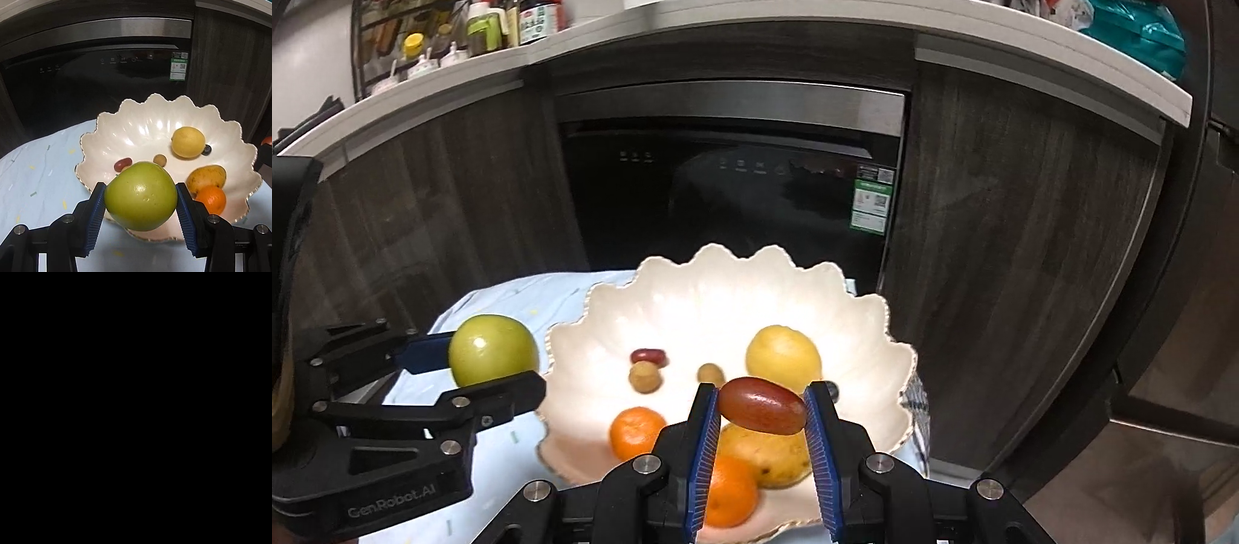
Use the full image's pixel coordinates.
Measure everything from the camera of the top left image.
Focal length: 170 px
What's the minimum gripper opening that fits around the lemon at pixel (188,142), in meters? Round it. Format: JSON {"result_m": 0.06}
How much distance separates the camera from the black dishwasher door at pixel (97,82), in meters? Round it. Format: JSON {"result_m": 0.46}
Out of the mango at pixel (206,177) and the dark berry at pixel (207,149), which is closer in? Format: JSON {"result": "mango"}
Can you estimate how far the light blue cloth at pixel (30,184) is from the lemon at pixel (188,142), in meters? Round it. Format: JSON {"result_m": 0.30}
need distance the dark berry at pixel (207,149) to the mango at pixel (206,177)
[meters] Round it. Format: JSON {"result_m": 0.08}
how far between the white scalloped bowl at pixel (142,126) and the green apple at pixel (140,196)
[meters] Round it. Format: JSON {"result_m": 0.26}
